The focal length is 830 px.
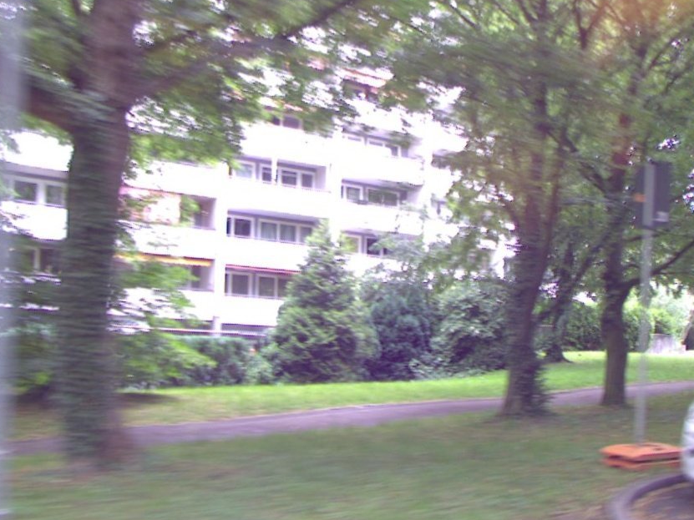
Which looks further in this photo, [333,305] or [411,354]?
[411,354]

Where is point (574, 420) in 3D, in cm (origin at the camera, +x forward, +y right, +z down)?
(1211, 332, 225)

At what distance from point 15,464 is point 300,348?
1874 centimetres

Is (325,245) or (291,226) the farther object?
(291,226)

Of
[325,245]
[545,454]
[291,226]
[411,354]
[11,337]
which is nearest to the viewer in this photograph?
[11,337]

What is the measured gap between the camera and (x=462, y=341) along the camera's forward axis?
3174 cm

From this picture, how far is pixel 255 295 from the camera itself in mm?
40062

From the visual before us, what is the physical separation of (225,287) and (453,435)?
2965cm

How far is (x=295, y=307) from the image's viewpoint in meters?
27.6

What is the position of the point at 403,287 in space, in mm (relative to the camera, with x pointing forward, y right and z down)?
(36463, 2478, 1169)

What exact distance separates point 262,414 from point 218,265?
22.0 meters

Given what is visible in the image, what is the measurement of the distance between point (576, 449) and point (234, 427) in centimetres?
586

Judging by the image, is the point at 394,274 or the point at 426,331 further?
the point at 394,274

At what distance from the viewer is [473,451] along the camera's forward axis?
29.0ft

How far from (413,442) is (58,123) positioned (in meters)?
5.23

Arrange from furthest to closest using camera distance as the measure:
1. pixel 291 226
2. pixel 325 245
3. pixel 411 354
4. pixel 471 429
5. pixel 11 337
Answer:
pixel 291 226
pixel 411 354
pixel 325 245
pixel 471 429
pixel 11 337

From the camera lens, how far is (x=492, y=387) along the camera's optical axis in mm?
20407

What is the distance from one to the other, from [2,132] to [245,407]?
1056cm

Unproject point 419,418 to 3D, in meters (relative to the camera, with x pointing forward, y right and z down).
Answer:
(13.19, 1.16, 2.45)

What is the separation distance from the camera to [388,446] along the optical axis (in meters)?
9.24

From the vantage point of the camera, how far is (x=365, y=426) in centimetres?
1219

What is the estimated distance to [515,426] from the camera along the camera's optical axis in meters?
11.5

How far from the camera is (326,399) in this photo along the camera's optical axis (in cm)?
1655
